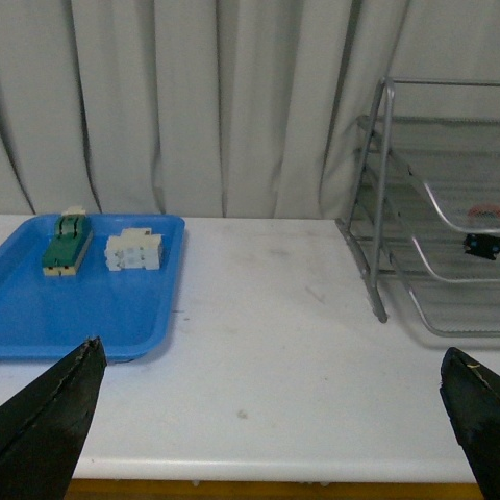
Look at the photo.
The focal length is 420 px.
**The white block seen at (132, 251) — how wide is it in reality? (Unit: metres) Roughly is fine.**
about 0.08 m

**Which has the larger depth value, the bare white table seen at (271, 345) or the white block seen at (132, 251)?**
the white block

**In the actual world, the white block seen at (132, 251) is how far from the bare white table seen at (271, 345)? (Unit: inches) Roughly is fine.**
about 10 in

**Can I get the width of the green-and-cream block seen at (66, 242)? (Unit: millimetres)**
about 55 mm

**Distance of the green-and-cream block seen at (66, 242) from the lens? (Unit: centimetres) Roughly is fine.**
about 62 cm

